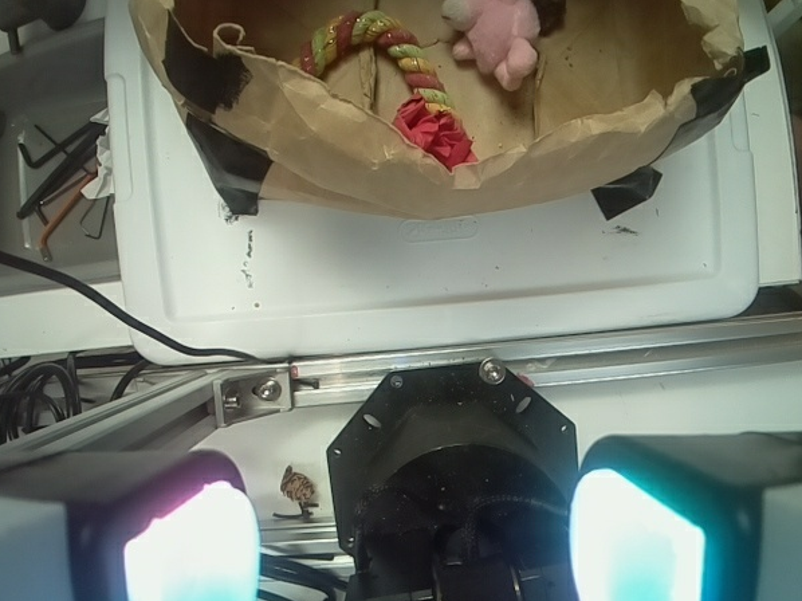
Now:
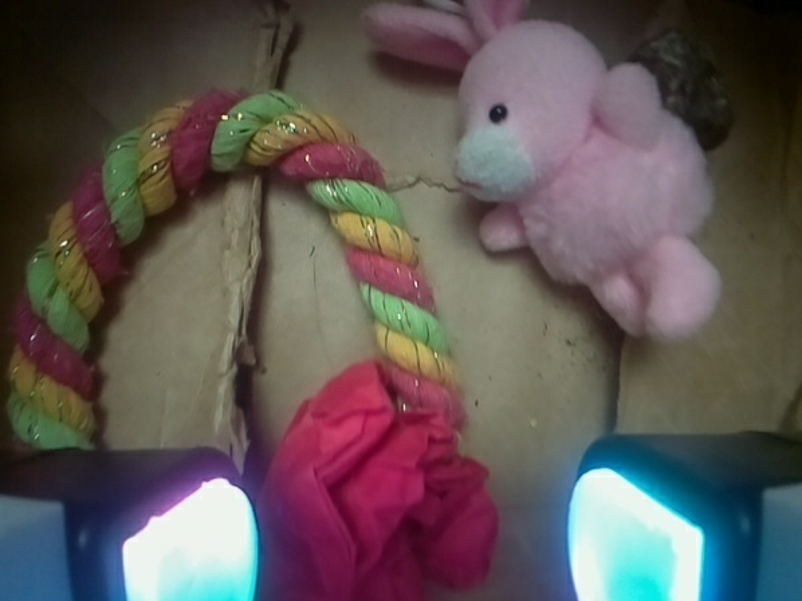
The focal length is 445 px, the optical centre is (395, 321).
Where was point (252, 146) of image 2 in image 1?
[367, 31]
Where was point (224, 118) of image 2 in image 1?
[357, 20]
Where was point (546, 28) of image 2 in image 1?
out of view
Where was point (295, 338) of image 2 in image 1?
[387, 112]
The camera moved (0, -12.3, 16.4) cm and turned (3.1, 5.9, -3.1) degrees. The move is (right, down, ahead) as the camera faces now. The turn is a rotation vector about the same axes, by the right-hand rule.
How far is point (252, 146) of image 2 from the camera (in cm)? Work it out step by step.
Same point in image 1: (367, 31)
Lens distortion: too large to triangulate
Depth by eye: about 10.4 cm
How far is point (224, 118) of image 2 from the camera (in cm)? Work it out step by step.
Same point in image 1: (357, 20)
Lens distortion: too large to triangulate
Depth by eye: about 10.0 cm
